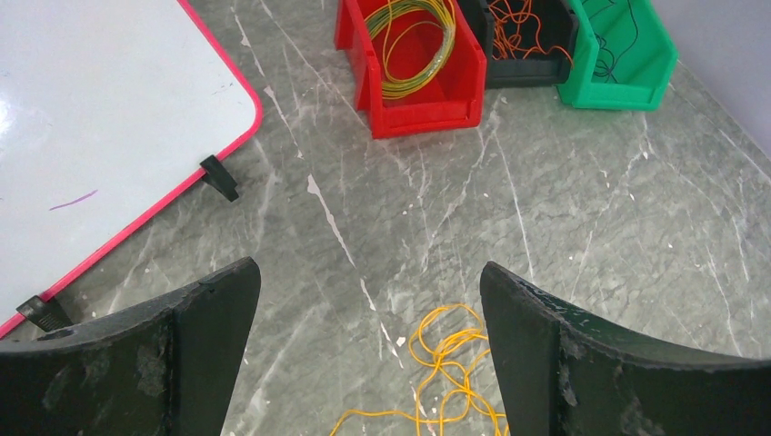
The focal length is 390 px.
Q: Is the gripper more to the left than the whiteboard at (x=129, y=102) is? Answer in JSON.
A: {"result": false}
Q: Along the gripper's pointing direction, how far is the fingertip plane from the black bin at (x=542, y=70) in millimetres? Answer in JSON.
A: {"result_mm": 350}
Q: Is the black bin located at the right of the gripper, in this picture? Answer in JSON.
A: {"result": true}
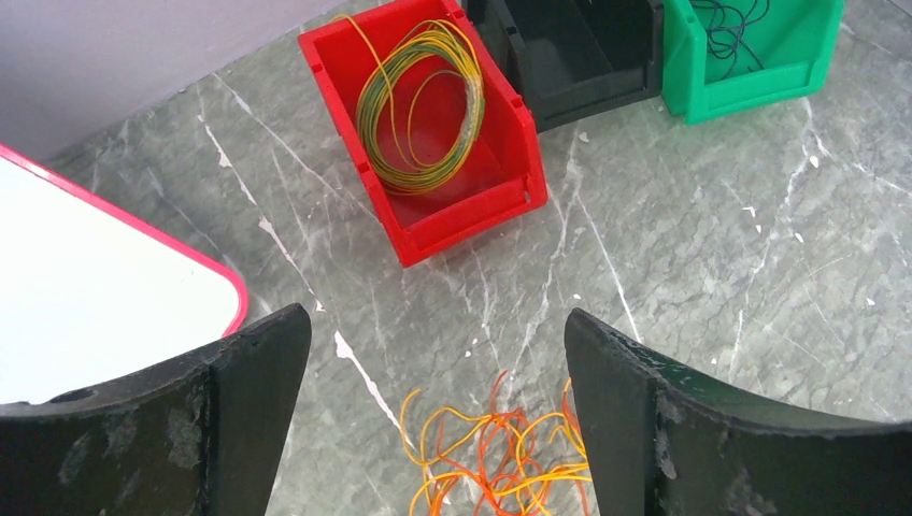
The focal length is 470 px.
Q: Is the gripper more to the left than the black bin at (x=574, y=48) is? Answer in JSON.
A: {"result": true}
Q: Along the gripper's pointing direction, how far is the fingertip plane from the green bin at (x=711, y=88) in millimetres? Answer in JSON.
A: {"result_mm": 253}
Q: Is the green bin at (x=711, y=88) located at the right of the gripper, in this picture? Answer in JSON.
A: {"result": true}
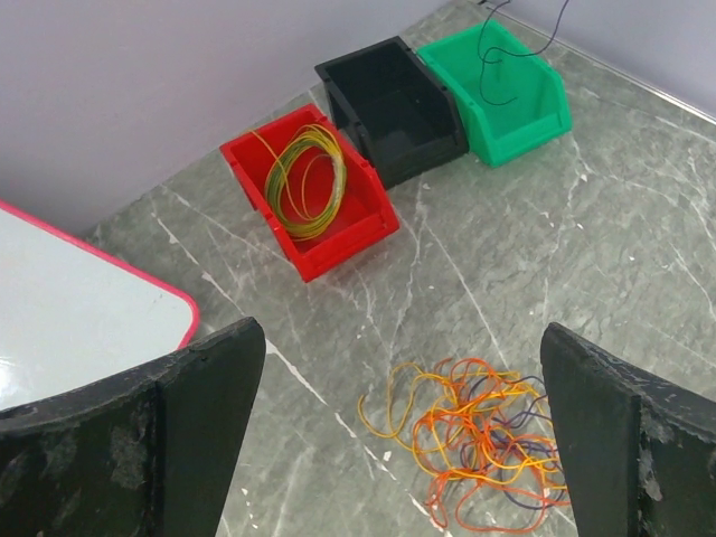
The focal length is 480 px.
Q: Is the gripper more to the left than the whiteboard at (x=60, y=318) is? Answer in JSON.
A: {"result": false}
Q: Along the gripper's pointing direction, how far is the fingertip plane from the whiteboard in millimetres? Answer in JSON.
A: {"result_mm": 141}
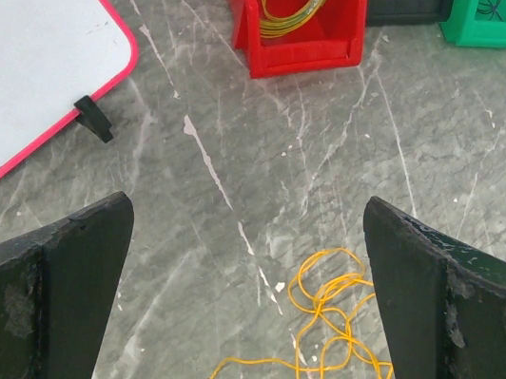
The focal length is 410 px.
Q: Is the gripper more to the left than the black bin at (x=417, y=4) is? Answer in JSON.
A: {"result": true}
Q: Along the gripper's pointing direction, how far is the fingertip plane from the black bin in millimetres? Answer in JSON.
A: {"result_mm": 347}
